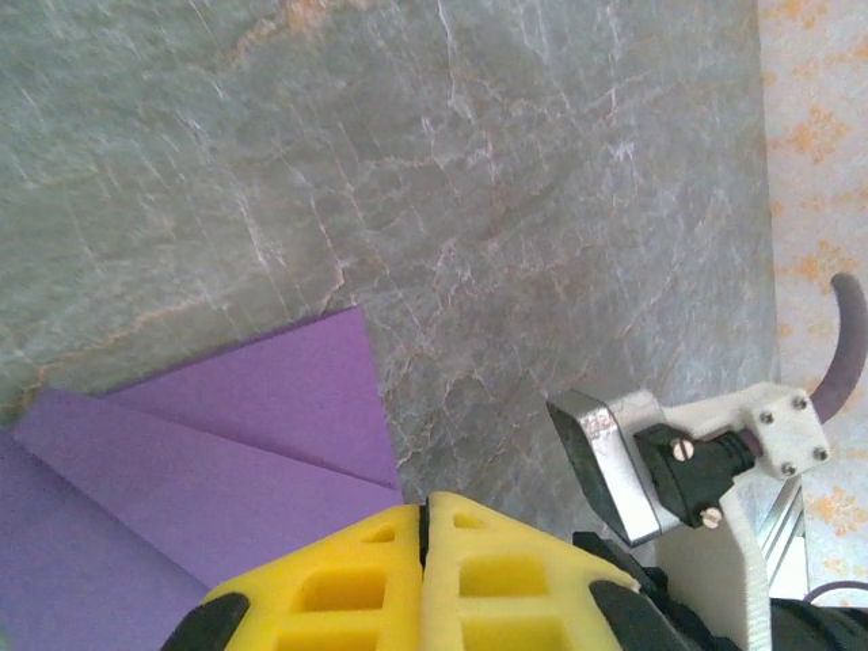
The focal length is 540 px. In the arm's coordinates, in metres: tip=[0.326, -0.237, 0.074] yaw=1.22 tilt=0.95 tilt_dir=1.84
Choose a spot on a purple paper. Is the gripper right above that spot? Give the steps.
Purple paper: pixel (221, 505)
Going straight down, the gripper lands at: (262, 475)
Offset right in the image ~ -0.010 m
Offset up in the image ~ -0.006 m
Image right, in the arm's axes = (cos(yaw), sin(yaw)) = (cos(1.22), sin(1.22)) = (0.344, 0.939)
Image up, in the arm's axes = (-sin(yaw), cos(yaw)) = (-0.939, 0.344)
Move = offset right * image right + offset up * image up = -0.010 * (0.344, 0.939) + (-0.006) * (-0.939, 0.344) = (0.002, -0.011) m
New position = tip + move = (0.326, -0.237) + (0.002, -0.011) = (0.328, -0.248) m
Distance to move = sqrt(0.002**2 + (-0.011)**2) = 0.011 m
Lined up (within 0.02 m)? 0.011 < 0.02, so yes
